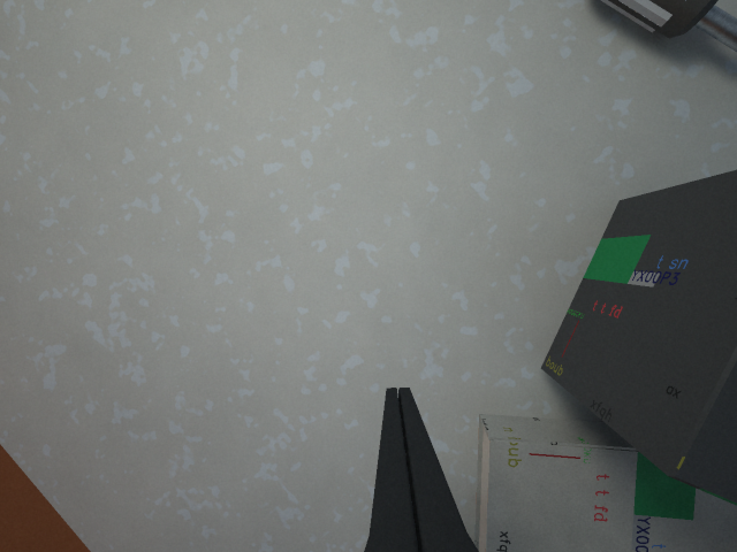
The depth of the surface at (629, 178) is 158 mm.
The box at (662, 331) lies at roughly 104 mm from the camera.
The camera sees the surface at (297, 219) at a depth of 177 mm.
